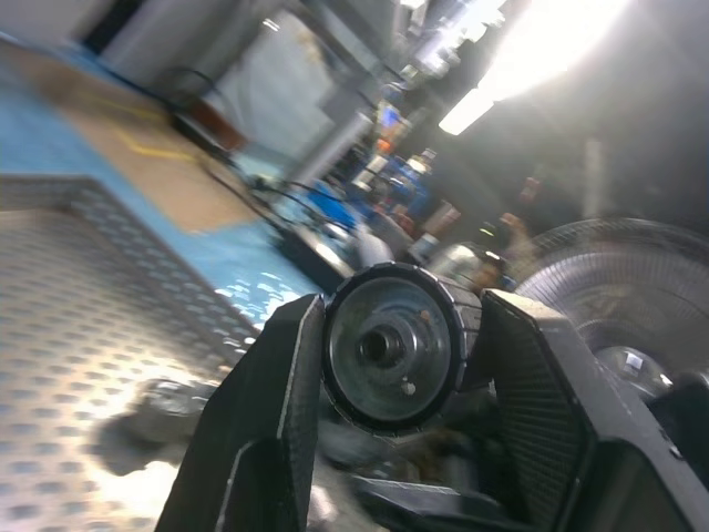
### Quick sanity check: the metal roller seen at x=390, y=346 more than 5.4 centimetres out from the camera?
yes

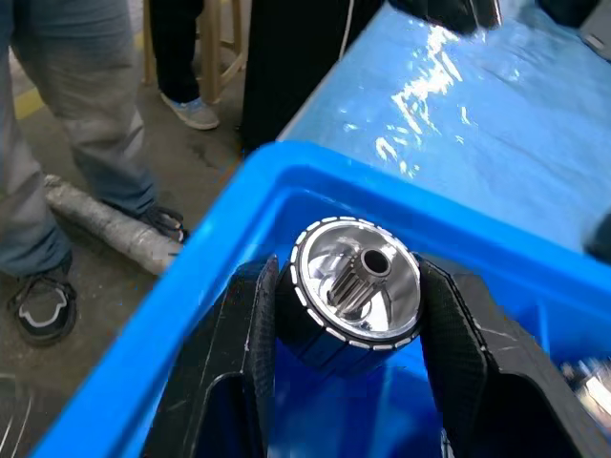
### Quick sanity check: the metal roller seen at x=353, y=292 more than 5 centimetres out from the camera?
yes

